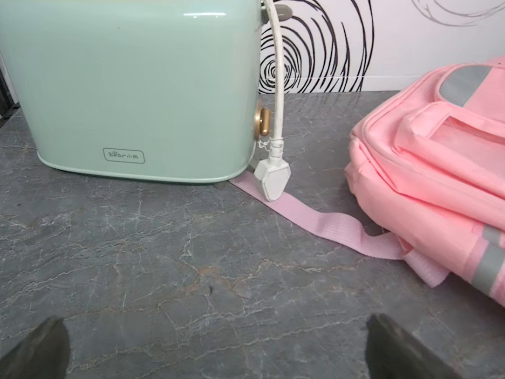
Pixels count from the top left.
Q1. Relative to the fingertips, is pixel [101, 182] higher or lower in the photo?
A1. higher

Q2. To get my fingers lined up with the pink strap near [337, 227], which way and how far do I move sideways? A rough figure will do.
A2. right 11 cm

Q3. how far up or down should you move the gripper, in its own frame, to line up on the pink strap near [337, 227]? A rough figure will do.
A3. down 9 cm

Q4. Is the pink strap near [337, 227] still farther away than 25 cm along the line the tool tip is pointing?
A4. no

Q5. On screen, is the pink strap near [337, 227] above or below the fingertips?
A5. above

